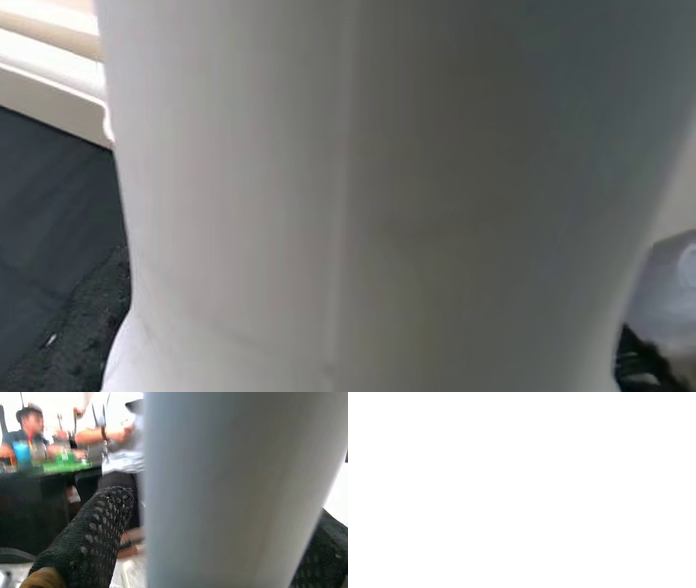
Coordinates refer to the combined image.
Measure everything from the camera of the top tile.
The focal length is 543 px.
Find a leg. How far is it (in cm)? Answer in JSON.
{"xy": [376, 205], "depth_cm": 4.9}
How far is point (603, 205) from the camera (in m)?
0.055
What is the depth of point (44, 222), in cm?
26.3
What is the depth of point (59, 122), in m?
0.318
